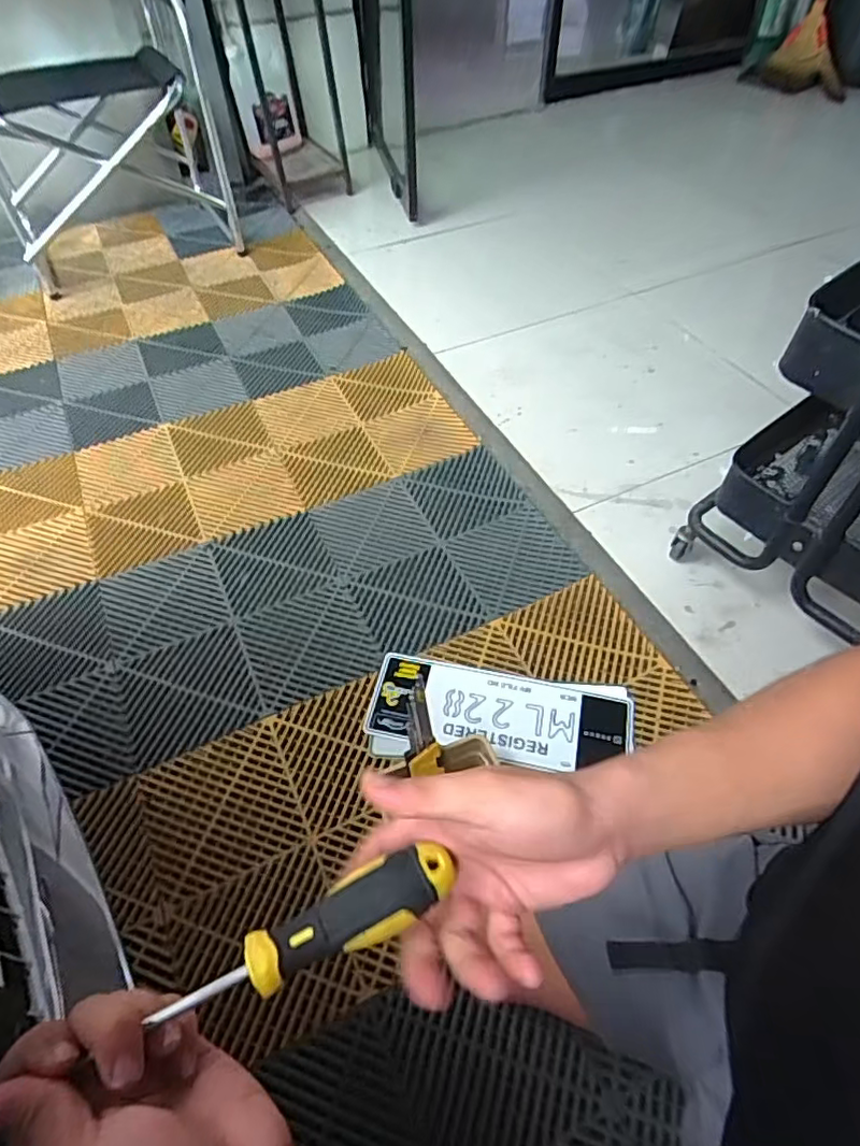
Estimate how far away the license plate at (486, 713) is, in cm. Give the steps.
Endpoints: (369, 703), (633, 742)
Physical span ≈ 40.1 cm
Apparent span = √((633 − 369)² + (742 − 703)²) = 267 px
Focal length ≈ 620 px
Depth = focal length × physical span ÷ apparent span = 620 × 40.1 ÷ 267 = 93.1 cm
